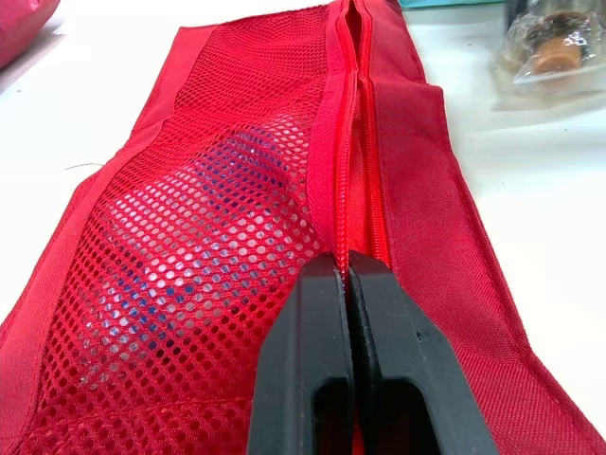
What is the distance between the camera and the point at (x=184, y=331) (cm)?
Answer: 10.1
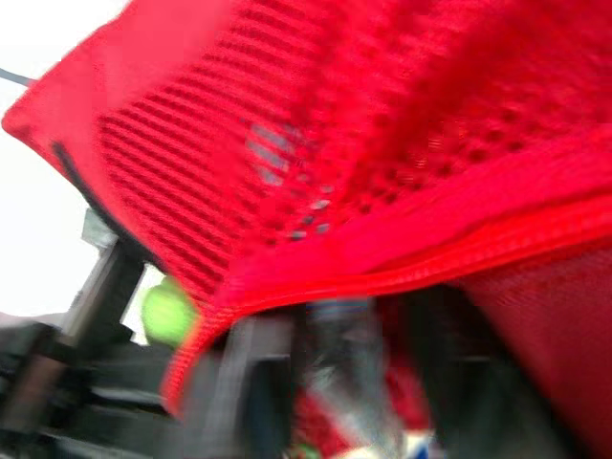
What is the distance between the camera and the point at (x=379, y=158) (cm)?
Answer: 7.0
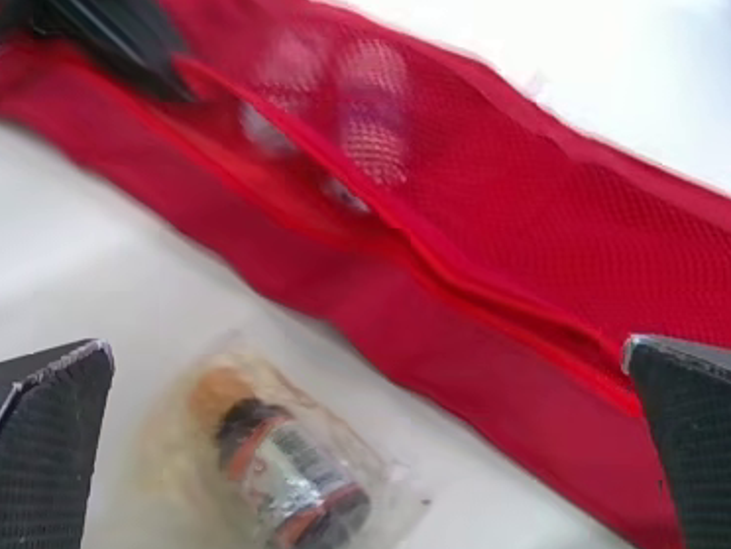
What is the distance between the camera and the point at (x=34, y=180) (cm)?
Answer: 30.3
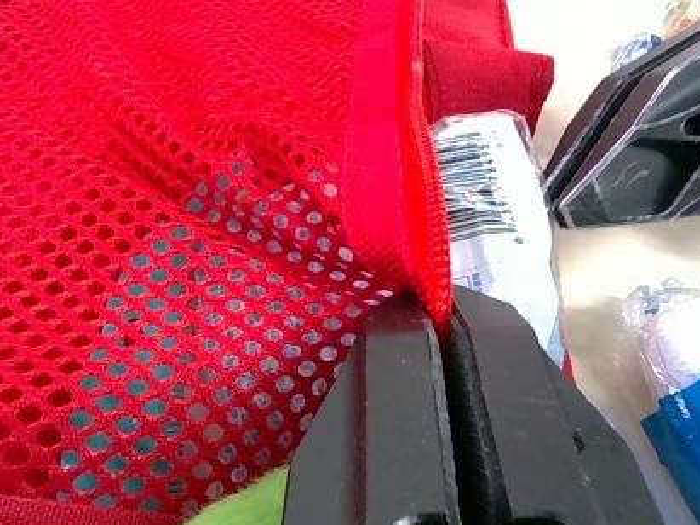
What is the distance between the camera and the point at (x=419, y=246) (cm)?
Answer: 9.0
